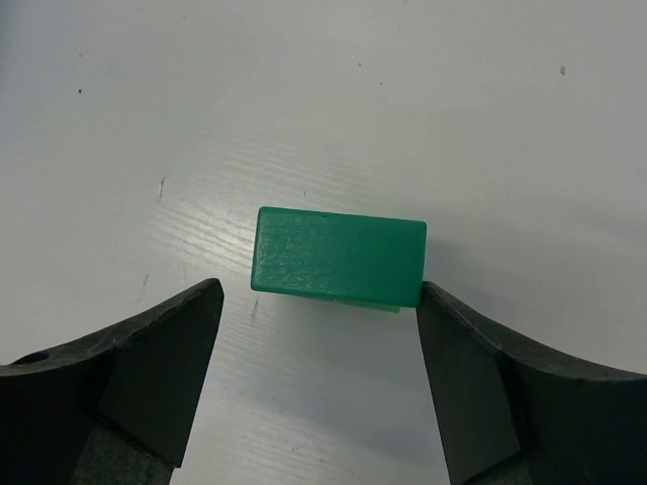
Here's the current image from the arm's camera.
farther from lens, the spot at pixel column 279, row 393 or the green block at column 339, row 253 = the spot at pixel column 279, row 393
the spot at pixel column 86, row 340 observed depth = 0.090 m
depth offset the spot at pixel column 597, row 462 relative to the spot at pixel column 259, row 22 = -0.170 m
